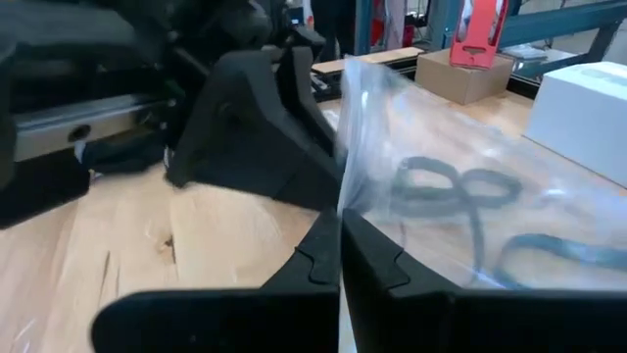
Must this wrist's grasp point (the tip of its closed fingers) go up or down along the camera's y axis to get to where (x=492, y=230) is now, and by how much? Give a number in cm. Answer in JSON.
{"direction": "down", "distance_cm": 2.9}

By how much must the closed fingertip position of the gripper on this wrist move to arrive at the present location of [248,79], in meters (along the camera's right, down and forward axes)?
(-0.033, -0.052, 0.001)

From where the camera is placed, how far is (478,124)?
1.413 ft

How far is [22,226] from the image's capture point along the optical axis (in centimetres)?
30.5

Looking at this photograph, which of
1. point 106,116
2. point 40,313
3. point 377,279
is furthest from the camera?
point 40,313

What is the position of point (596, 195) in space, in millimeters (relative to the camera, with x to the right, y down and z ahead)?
(273, 20, 304)

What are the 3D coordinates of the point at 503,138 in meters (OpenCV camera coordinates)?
(0.238, -0.046, 0.397)

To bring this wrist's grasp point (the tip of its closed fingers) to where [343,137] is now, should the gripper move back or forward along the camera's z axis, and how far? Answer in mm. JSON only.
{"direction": "forward", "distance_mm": 31}

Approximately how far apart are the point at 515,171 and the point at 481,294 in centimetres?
36.1

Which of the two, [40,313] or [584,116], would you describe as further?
[584,116]

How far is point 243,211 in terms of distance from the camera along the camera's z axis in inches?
12.25

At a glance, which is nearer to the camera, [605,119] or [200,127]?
[200,127]

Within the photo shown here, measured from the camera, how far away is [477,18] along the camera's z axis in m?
0.45

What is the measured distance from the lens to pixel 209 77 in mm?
106

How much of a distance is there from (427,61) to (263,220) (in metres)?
0.39

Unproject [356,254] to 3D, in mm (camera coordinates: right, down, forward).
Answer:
(11, 20, 81)

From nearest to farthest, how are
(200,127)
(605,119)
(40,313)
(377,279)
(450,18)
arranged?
(377,279)
(200,127)
(40,313)
(605,119)
(450,18)

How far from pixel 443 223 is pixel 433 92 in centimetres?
31.1

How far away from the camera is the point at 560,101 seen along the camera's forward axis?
34.8 cm

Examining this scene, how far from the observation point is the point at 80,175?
110mm

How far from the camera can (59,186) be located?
103 millimetres

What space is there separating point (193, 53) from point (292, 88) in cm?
4.6

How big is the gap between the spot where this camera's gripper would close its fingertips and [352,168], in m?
0.03

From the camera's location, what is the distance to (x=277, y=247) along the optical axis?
27.1 cm

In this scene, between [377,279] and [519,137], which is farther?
[519,137]

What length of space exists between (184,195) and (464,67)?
428 millimetres

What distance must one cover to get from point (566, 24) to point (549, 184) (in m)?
1.55
